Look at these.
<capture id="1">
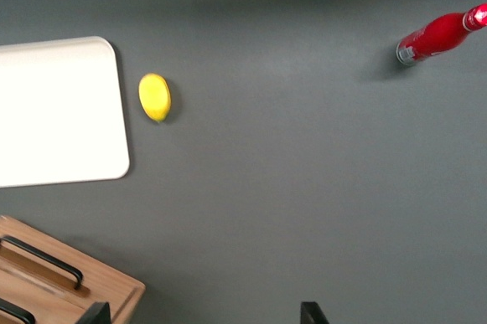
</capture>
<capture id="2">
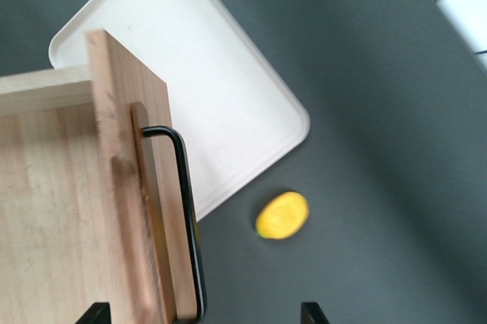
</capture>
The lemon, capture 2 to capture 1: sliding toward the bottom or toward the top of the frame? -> Toward the top
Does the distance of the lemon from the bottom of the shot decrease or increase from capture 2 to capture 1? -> Increase
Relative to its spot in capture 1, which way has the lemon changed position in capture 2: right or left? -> Right
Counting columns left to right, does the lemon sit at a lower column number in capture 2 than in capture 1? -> No
